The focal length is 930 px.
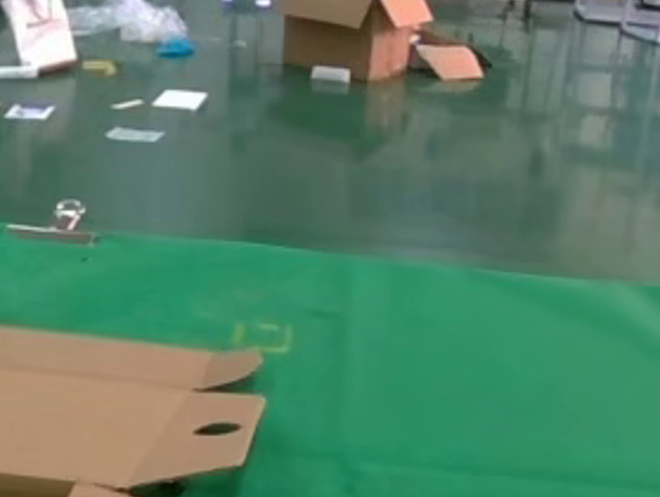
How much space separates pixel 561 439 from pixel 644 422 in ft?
0.192

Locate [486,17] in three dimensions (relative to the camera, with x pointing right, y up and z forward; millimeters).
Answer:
(864, 1284, 5207)

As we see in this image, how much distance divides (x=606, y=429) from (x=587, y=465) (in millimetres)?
41

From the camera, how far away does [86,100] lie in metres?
3.512

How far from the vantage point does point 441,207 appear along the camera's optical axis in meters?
2.911

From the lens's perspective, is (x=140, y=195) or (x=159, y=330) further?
(x=140, y=195)

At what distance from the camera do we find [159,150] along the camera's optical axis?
123.11 inches

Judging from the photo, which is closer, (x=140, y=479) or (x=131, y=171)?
(x=140, y=479)

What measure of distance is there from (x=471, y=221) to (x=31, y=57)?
1947 mm

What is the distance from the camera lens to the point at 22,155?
2.988 metres

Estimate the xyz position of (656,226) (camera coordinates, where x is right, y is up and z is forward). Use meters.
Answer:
(1.003, 0.069, 2.900)

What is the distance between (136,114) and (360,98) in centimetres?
95.4

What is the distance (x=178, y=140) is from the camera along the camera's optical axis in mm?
3237

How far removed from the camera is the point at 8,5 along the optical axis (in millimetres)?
3926

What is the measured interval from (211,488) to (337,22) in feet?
12.192

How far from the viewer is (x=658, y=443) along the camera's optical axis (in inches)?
21.35

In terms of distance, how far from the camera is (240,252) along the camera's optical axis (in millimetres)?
742

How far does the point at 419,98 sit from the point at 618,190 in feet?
3.452

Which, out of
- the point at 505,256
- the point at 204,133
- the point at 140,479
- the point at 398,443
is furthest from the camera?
the point at 204,133

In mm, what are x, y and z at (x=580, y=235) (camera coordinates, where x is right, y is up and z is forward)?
(743, 39, 2792)

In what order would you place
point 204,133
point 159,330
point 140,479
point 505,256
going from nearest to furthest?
point 140,479
point 159,330
point 505,256
point 204,133

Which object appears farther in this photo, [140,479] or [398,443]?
[398,443]

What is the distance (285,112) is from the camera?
3.587 m
